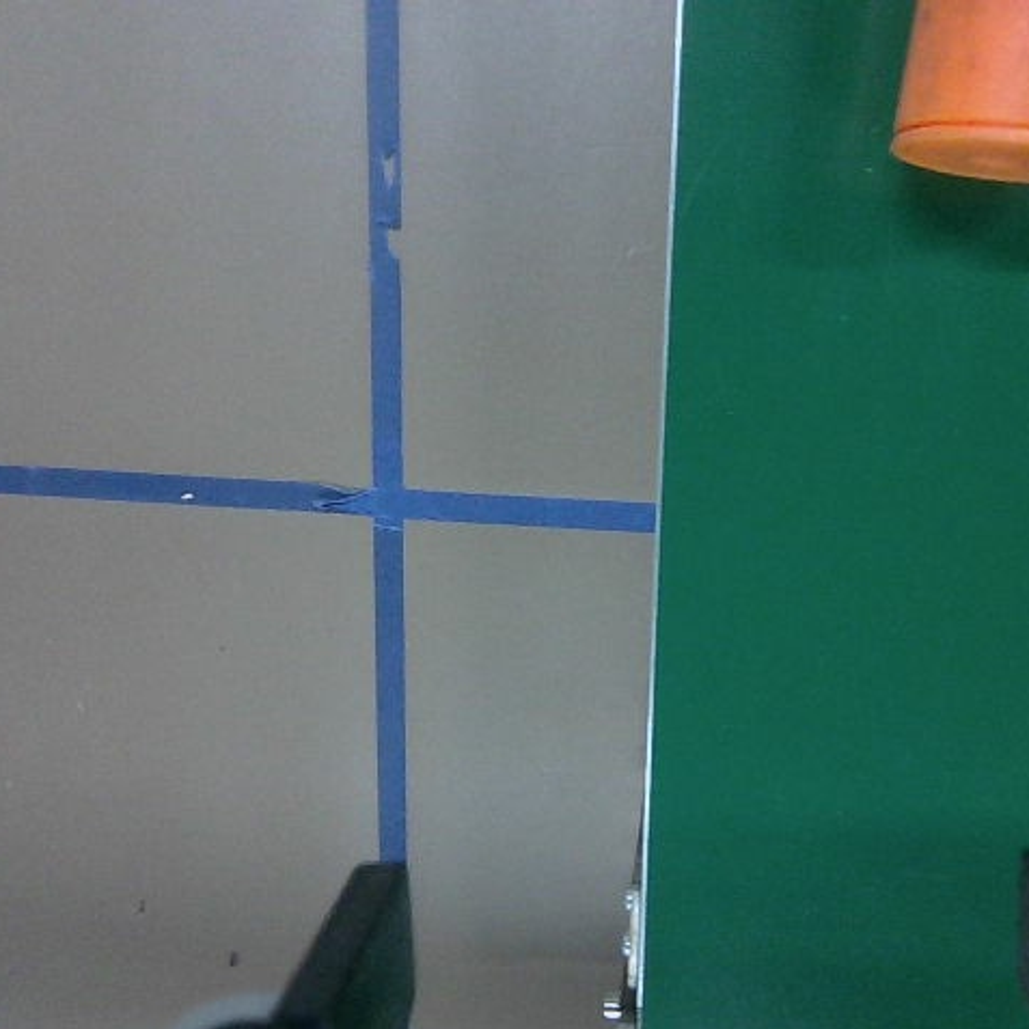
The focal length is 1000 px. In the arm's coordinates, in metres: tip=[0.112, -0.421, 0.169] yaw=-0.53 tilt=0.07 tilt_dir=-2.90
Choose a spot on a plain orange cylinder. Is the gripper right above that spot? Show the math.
Plain orange cylinder: pixel (1014, 85)
Going straight down, the gripper lands at: (700, 678)
Error right in the picture ≈ 0.062 m
Error up in the picture ≈ 0.133 m
Picture right, in the arm's axes = (cos(yaw), sin(yaw)) = (cos(-0.53), sin(-0.53)) = (0.863, -0.506)
Picture up, in the arm's axes = (-sin(yaw), cos(yaw)) = (0.506, 0.863)
Move = error right × picture right + error up × picture up = 0.062 × (0.863, -0.506) + 0.133 × (0.506, 0.863) = (0.121, 0.083) m
Target = tip + move = (0.112, -0.421) + (0.121, 0.083) = (0.233, -0.338) m
Length of the move = √(0.121² + 0.083²) = 0.147 m
Lined up (within 0.02 m)? 0.147 ≥ 0.02, so no
